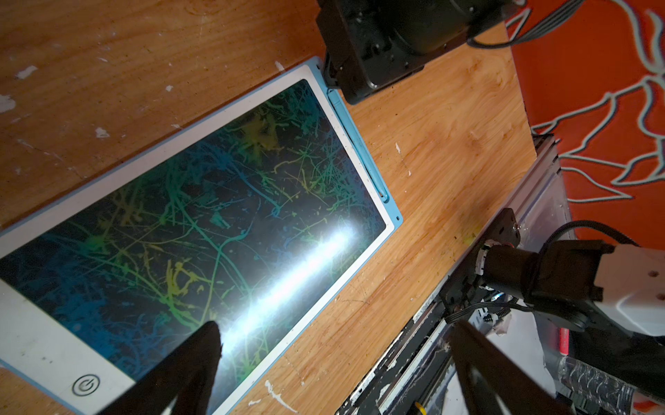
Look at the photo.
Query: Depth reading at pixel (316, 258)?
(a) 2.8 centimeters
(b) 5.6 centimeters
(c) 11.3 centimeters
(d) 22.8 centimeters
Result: d
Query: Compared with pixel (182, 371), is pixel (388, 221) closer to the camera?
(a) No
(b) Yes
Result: a
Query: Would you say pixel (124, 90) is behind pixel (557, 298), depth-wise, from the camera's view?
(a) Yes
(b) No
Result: b
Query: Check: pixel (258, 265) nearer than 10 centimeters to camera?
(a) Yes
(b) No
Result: b
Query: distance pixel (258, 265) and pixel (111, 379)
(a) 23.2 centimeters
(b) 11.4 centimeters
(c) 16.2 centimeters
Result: b
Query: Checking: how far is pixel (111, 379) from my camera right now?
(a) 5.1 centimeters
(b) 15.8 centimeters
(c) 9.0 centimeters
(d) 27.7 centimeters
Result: b
